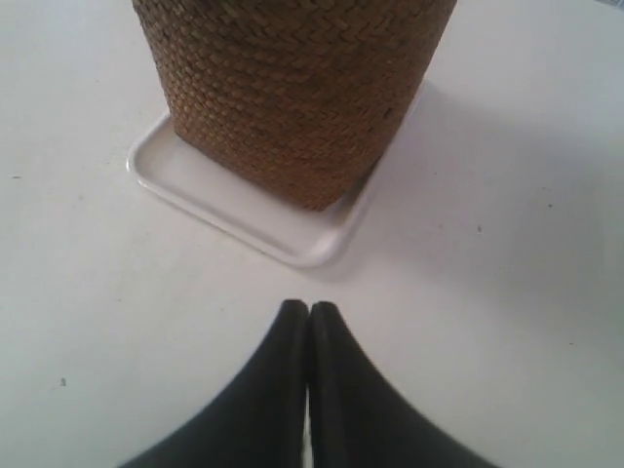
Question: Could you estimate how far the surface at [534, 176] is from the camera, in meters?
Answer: 0.449 meters.

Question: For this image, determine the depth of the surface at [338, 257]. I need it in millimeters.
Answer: 382 millimeters.

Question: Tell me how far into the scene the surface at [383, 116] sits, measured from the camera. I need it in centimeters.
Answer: 31.8 centimeters.

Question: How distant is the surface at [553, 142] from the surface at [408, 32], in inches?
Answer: 11.4 inches.

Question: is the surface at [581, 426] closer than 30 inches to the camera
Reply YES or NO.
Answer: YES.

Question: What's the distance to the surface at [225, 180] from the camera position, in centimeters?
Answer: 41.2 centimeters.

